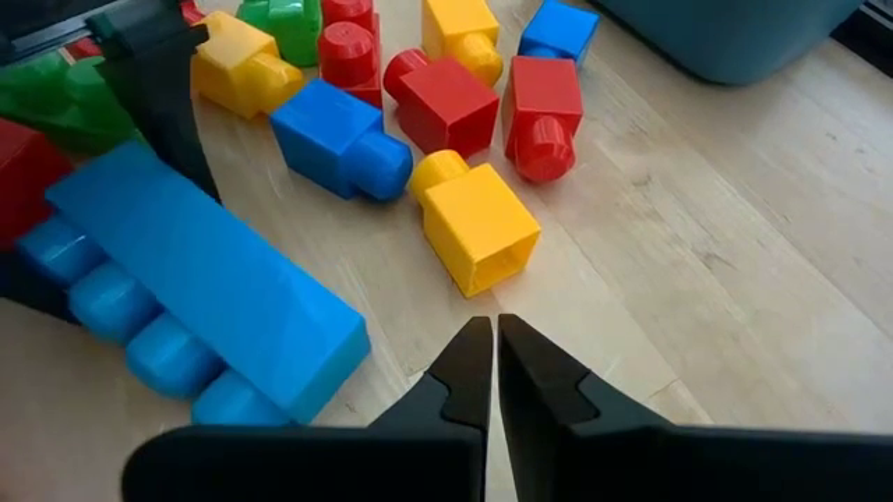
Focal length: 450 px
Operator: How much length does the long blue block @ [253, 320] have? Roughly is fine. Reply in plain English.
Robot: Based on the photo, the length of the long blue block @ [253, 320] is estimated at 5 inches.
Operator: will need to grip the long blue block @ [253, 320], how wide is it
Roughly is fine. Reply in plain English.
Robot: The long blue block @ [253, 320] measures 2 inches across.
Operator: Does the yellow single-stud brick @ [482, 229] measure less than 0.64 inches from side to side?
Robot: No
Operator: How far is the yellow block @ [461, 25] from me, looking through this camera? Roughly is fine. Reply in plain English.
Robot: The z-distance from the camera to the yellow block @ [461, 25] is 9 inches.
